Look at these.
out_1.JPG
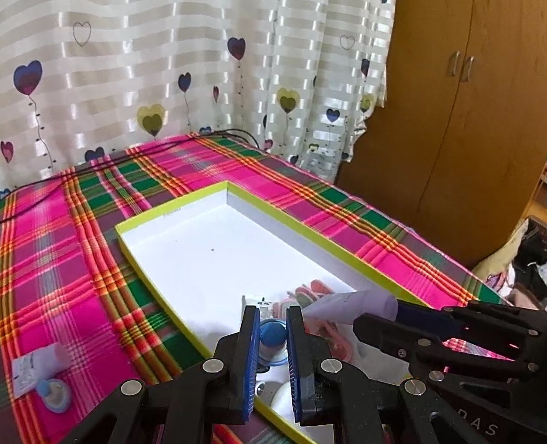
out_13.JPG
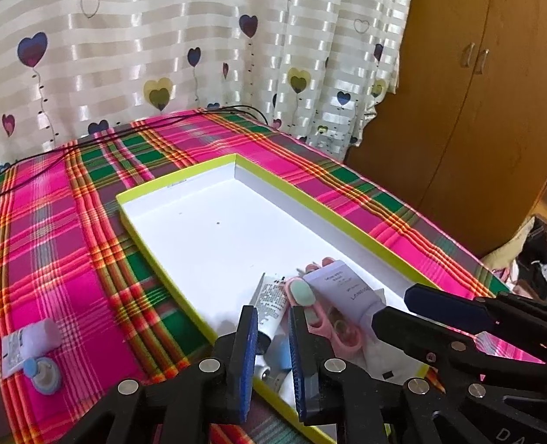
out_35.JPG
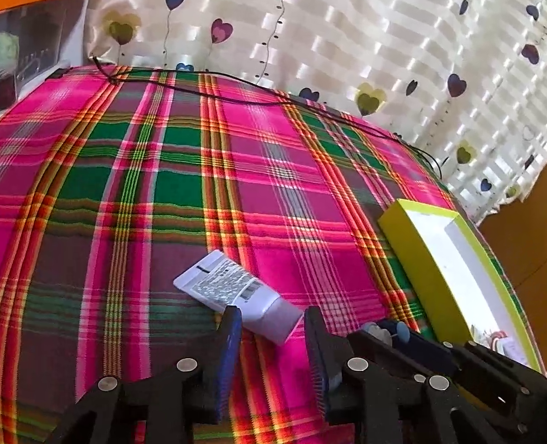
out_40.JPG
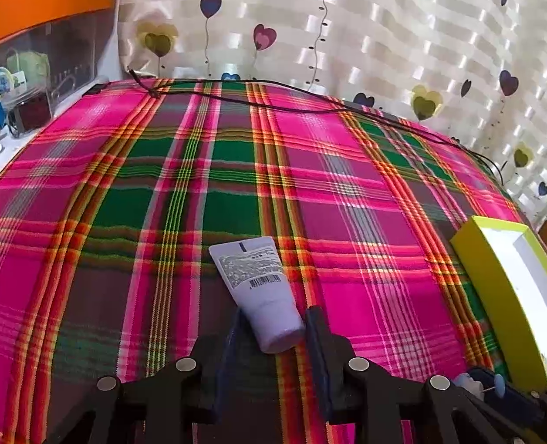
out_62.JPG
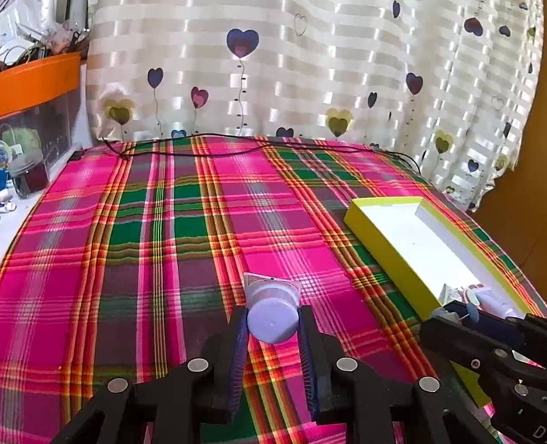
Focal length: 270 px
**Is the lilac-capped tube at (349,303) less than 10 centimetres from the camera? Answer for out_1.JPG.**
No.

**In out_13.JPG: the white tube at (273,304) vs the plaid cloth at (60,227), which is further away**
The plaid cloth.

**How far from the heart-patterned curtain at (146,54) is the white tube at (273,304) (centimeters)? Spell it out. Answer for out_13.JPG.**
Fifty-four centimetres.

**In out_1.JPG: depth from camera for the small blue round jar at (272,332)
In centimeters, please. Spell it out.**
Eleven centimetres.

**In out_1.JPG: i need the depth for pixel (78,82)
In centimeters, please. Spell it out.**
Thirty-six centimetres.

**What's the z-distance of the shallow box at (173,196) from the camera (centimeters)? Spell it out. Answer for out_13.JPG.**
Twenty-seven centimetres.

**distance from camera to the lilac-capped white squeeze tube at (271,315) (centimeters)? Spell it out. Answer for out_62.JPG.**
Eleven centimetres.

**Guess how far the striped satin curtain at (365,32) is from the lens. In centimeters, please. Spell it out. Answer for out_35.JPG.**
Forty centimetres.

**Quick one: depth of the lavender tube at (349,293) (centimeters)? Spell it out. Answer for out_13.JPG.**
Seventeen centimetres.

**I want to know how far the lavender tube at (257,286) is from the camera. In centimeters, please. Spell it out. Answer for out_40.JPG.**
Thirteen centimetres.

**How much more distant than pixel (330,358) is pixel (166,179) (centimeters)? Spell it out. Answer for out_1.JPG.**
Thirty-two centimetres.

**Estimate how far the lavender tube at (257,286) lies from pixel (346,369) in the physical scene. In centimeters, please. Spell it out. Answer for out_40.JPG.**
Six centimetres.

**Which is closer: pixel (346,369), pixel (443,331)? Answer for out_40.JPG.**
Pixel (346,369).

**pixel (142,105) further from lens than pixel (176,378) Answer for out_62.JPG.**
Yes.

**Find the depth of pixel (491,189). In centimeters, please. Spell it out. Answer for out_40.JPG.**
Thirty-five centimetres.

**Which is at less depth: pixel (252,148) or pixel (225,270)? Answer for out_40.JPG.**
Pixel (225,270).

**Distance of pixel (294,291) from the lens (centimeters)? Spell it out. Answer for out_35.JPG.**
Seventeen centimetres.

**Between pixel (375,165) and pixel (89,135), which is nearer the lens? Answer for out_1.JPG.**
Pixel (89,135).

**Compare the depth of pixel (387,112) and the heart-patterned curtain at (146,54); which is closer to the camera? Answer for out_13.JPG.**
The heart-patterned curtain at (146,54).

